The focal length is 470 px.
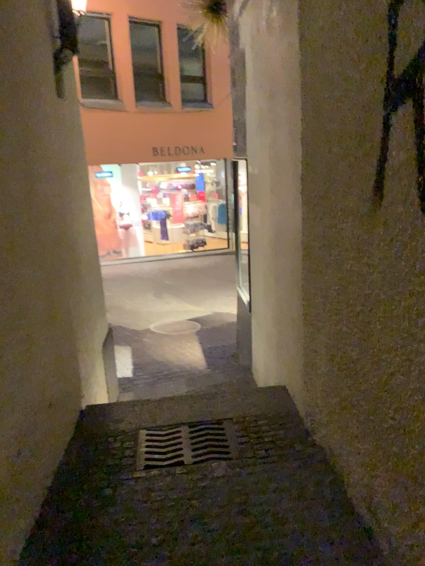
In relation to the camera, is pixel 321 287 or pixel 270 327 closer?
pixel 321 287

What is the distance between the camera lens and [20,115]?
2.06 m

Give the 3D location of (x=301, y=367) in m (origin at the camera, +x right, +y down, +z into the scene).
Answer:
(0.51, 0.52, 2.70)

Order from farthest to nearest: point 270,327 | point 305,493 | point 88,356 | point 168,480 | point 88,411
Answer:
point 270,327 > point 88,356 > point 88,411 > point 168,480 > point 305,493

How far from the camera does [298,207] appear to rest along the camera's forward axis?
2.57 metres

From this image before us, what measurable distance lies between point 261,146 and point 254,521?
2624 millimetres

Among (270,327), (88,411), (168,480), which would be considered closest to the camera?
(168,480)

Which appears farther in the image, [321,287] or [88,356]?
[88,356]

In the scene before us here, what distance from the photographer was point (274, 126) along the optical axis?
281 cm

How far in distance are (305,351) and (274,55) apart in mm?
1659

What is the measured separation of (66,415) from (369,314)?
1669 mm

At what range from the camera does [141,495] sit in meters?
2.06

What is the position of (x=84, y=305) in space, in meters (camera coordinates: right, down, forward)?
(-0.83, 0.18, 3.07)

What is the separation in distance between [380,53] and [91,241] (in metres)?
2.53

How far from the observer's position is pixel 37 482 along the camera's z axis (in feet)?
6.45

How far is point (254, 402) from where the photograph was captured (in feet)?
9.40

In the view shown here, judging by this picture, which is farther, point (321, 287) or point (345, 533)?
point (321, 287)

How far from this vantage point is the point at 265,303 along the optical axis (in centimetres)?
347

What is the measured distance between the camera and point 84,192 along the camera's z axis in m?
3.38

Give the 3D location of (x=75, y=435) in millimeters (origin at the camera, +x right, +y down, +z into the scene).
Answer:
(-743, 866, 2570)

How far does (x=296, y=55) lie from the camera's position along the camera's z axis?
7.57 ft

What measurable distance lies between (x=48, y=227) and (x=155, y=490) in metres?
1.36

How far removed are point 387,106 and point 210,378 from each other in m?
3.61
